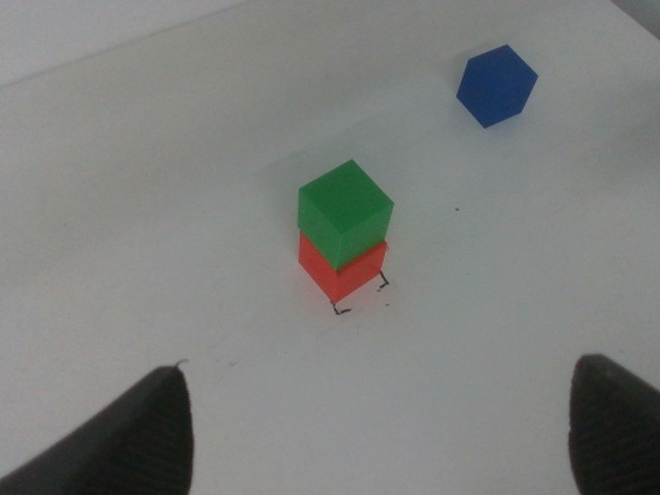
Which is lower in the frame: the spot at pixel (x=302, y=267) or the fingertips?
the fingertips
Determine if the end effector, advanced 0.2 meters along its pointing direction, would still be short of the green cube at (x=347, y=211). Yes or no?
yes
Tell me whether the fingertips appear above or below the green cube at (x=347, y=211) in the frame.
below
